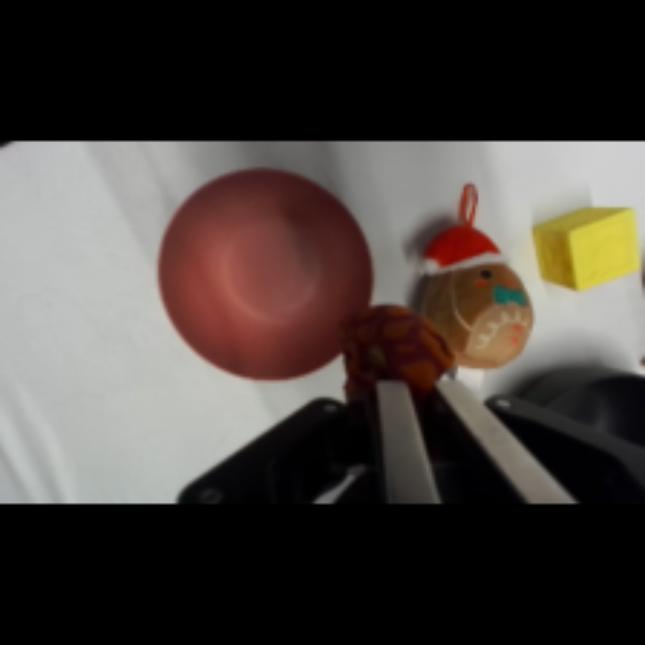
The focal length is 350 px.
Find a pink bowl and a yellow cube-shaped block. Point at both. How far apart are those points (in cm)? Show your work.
Pink bowl: pixel (260, 272), depth ≈ 33.9 cm
Yellow cube-shaped block: pixel (583, 249), depth ≈ 29.8 cm
Difference in the image plane ≈ 28.4 cm
Depth difference = 33.9 - 29.8 = 4.1 cm
Total distance = √(difference in the image plane² + depth difference²) = √(28.4² + 4.1²) = 28.7 cm
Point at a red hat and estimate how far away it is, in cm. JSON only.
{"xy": [459, 246], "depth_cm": 29.6}
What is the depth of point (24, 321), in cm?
34.4
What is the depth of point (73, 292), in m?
0.338
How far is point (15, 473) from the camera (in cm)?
39.6
